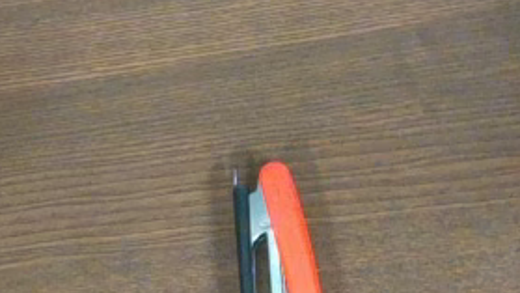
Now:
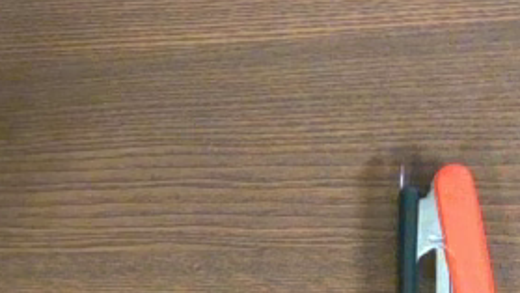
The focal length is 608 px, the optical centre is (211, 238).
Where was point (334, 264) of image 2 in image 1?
[191, 257]
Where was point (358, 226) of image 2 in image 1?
[208, 223]
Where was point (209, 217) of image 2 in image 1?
[83, 230]
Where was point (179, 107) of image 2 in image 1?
[50, 137]
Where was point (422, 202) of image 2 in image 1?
[251, 196]
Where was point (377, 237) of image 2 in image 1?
[224, 231]
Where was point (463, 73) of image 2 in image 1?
[281, 87]
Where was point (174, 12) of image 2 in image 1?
[39, 56]
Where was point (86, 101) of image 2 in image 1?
out of view
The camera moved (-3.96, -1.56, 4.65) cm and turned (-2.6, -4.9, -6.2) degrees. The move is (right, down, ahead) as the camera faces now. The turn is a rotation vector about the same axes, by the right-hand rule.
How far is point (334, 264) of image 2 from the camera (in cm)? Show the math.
Match in image 1: (191, 257)
Lens distortion: small
Corrected for the turn = (191, 257) rotated by (2.6, 4.9, 6.2) degrees = (242, 230)
Disparity in x = 242 − 334 = -92 px
Pixels from centre = 242 − 211 = 31 px
Depth = (focal length × move right − pixels from centre × move ahead) ÷ disparity = (608 × (-3.96) − 31 × 4.65) ÷ (-92) = (-2407.68 − 144.15) ÷ (-92) = -2551.83 ÷ (-92) = 27.7 cm
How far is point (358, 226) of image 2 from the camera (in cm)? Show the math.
Match in image 1: (208, 223)
Lens distortion: small
Corrected for the turn = (208, 223) rotated by (2.6, 4.9, 6.2) degrees = (263, 198)
Disparity in x = 263 − 358 = -95 px
Pixels from centre = 263 − 211 = 52 px
Depth = (focal length × move right − pixels from centre × move ahead) ÷ disparity = (608 × (-3.96) − 52 × 4.65) ÷ (-95) = (-2407.68 − 241.8) ÷ (-95) = -2649.48 ÷ (-95) = 27.9 cm
